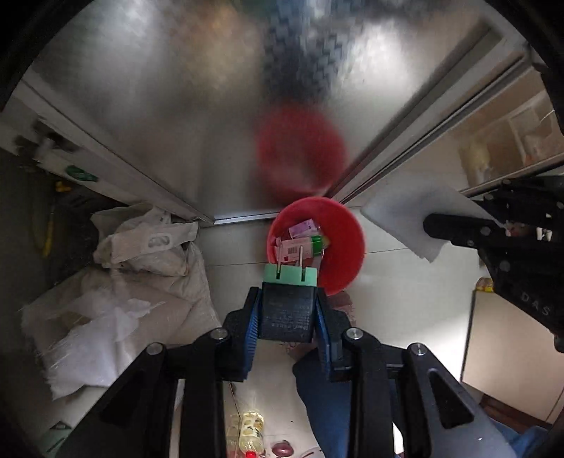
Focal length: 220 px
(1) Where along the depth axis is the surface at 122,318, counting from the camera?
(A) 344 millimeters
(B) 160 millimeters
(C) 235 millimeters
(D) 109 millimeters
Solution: C
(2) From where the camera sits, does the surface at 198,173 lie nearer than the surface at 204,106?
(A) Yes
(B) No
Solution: B
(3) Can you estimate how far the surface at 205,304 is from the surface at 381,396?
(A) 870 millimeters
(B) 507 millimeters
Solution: B
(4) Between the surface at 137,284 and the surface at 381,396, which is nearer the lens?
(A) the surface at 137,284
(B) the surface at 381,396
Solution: B
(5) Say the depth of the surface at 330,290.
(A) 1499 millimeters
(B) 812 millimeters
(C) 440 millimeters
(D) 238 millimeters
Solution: C
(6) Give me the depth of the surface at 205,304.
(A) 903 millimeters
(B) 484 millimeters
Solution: B
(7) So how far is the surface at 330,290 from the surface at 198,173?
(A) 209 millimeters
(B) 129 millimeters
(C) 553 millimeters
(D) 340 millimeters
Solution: D
